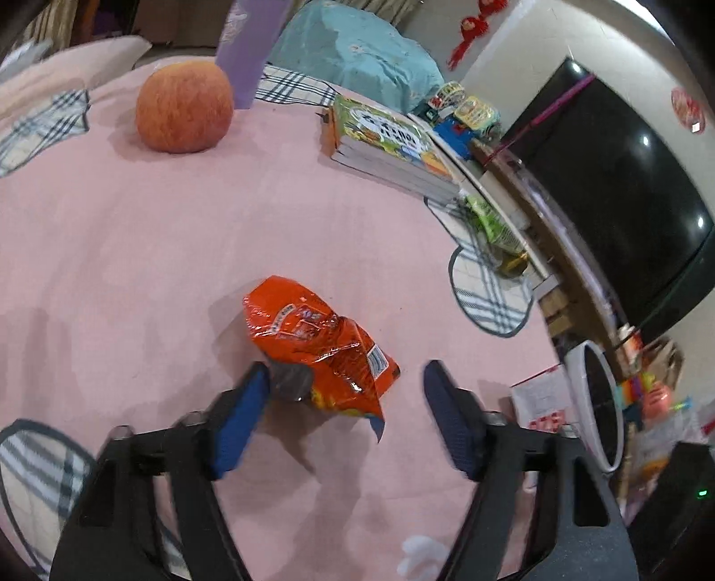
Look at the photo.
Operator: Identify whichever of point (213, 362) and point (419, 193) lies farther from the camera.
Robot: Point (419, 193)
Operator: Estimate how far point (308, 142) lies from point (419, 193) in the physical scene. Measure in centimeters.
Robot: 13.8 cm
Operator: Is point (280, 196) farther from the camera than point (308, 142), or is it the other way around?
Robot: Point (308, 142)
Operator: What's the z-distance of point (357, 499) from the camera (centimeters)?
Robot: 10.7 cm
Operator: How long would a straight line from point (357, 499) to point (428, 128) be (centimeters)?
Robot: 161.1 cm
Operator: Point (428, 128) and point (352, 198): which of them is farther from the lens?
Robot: Point (428, 128)
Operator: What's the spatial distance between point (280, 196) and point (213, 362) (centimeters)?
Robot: 13.5 cm
